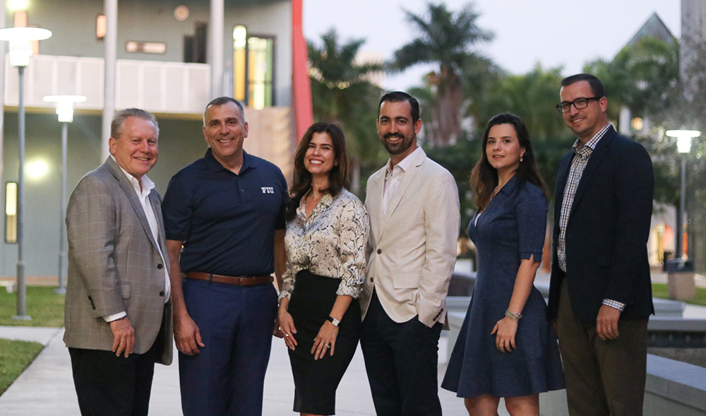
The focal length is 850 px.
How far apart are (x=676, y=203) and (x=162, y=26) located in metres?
25.3

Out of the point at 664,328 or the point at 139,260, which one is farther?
the point at 664,328

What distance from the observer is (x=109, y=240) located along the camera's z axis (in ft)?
14.5

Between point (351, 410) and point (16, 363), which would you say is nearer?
point (351, 410)

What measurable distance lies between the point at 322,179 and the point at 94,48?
62.9ft

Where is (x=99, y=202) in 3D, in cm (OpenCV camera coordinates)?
(-131, -3, 443)

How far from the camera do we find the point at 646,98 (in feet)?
138

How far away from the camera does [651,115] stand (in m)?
35.0

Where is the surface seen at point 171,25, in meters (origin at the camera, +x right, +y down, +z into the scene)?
(-4.75, -4.78, 22.41)

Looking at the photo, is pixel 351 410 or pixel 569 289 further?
pixel 351 410

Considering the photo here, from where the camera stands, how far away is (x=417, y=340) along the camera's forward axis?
4.71 metres

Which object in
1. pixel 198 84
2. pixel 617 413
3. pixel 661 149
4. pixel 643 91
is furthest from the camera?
pixel 643 91

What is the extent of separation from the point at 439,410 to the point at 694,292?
59.3ft

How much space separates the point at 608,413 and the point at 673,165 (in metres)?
33.4

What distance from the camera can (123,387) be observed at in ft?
14.8

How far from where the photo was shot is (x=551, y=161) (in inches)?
1375

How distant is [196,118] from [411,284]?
55.5 feet

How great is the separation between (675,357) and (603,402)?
4231 millimetres

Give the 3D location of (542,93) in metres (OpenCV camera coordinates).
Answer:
(9.93, -5.99, 44.75)

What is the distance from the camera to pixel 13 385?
27.0 ft

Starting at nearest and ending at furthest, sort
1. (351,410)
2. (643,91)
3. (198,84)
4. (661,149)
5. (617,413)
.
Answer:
(617,413), (351,410), (198,84), (661,149), (643,91)

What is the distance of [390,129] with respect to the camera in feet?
16.0

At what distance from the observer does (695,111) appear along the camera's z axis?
25.0m
